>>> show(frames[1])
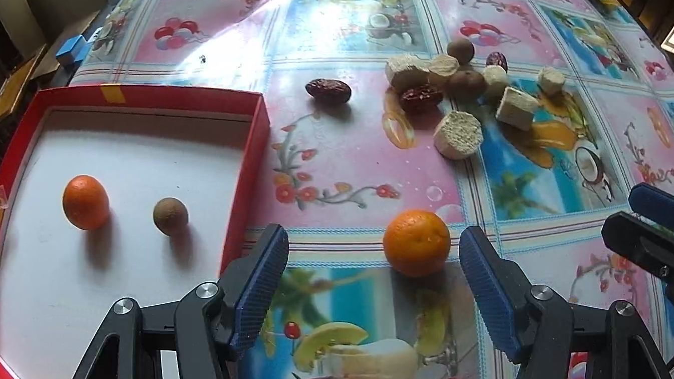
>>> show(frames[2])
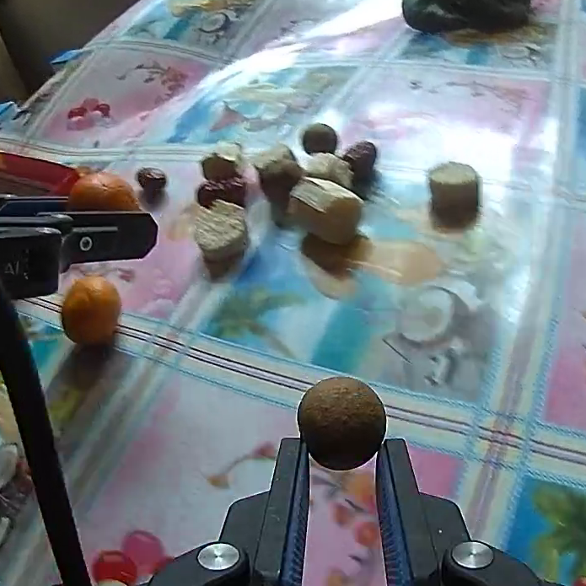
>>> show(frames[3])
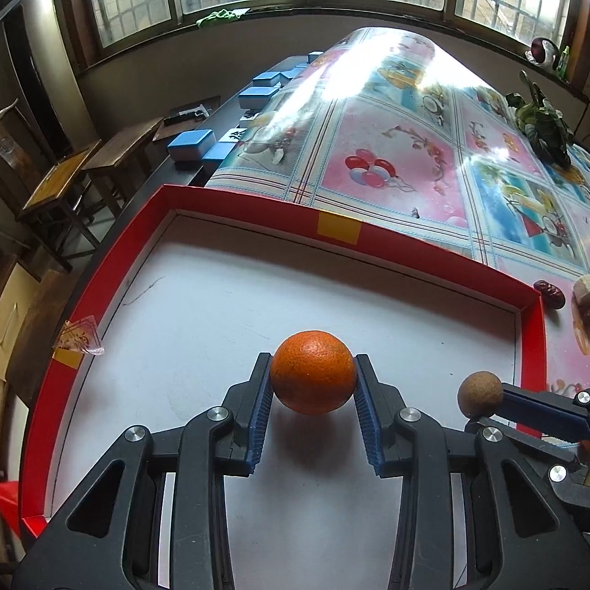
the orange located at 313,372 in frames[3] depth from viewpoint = 0.098 metres
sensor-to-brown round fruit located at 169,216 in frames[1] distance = 0.138 metres
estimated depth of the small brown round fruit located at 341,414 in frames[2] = 0.120 metres
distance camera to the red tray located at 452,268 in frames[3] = 0.150 metres
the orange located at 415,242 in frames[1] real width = 0.033 metres
